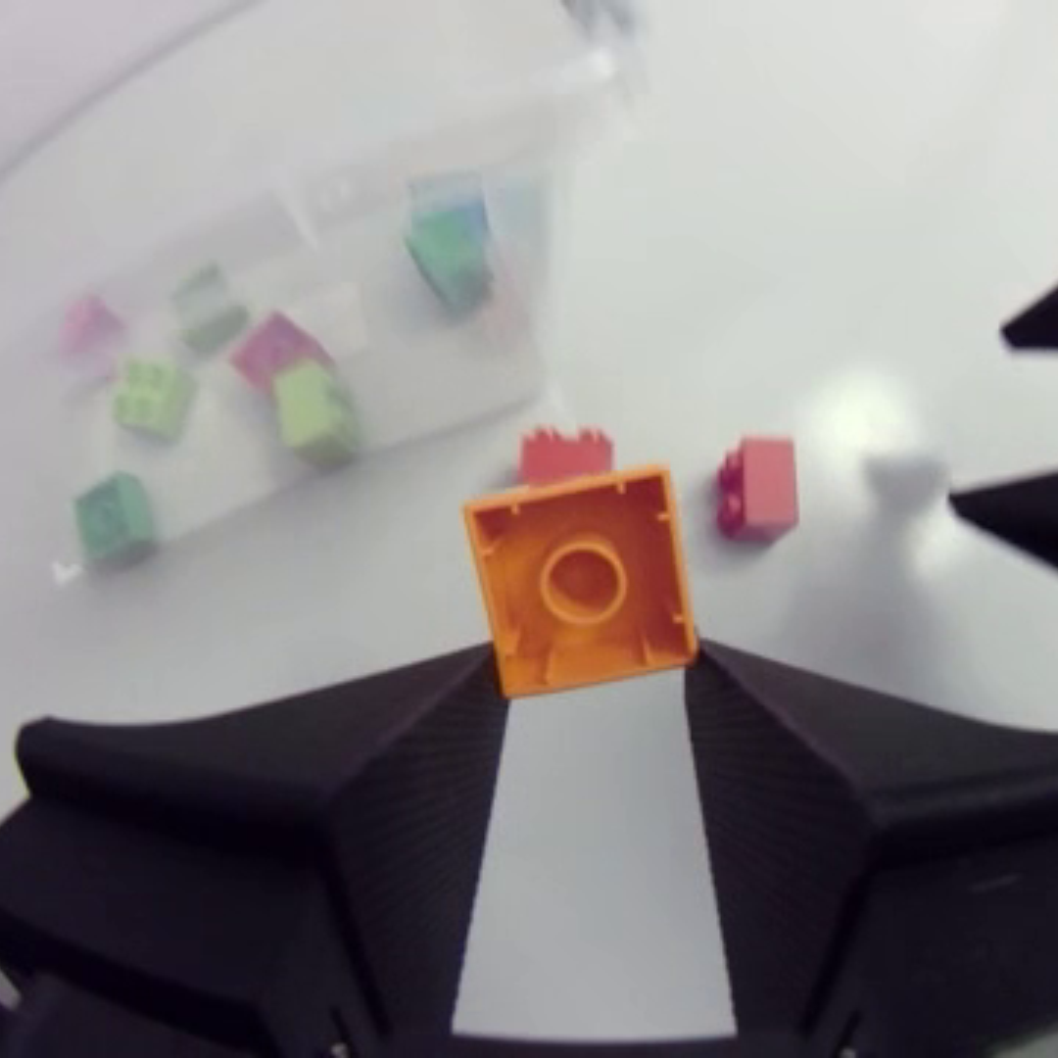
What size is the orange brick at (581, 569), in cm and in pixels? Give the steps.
Actual size ≈ 3.2 cm
Edges: (564, 484), (603, 680)
Size in pixels = sqrt((603 - 564)^2 + (680 - 484)^2) = 200 px
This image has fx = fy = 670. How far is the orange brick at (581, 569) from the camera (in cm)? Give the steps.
Distance = focal length * actual size / size in pixels = 670 * 3.2 / 200 = 10.7 cm
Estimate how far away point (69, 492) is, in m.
0.205
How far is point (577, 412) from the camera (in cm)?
26.4
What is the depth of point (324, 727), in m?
0.057
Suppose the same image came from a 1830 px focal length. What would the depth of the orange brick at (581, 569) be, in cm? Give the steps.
Distance = focal length * actual size / size in pixels = 1830 * 3.2 / 200 = 29.3 cm
